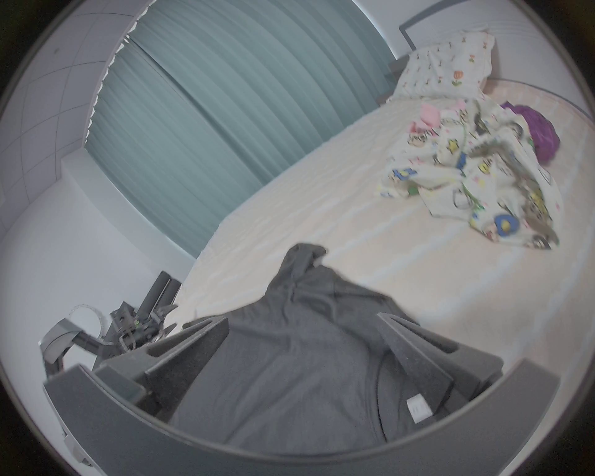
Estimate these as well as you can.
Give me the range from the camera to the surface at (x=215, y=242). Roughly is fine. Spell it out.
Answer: ninety-nine centimetres
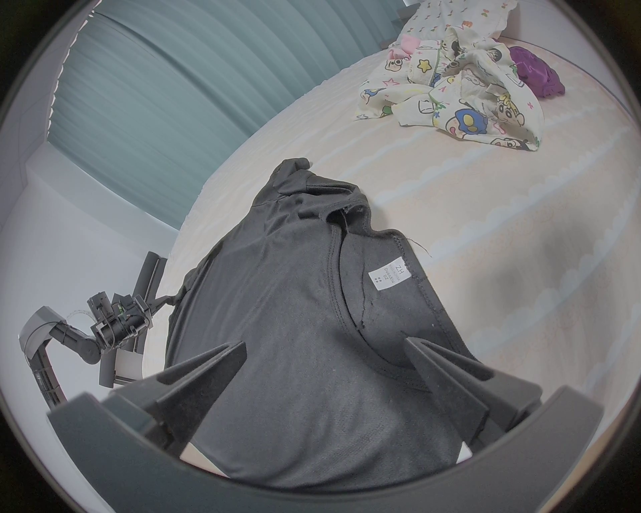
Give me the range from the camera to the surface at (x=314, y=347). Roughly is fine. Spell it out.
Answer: fourteen centimetres
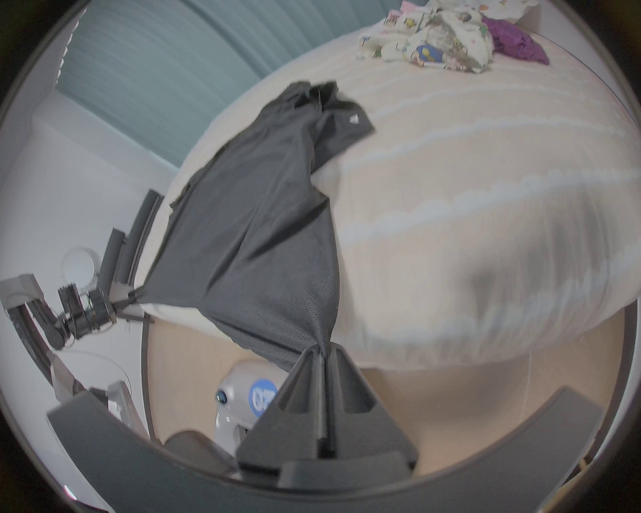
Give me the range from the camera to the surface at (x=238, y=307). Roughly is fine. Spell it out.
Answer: fourteen centimetres
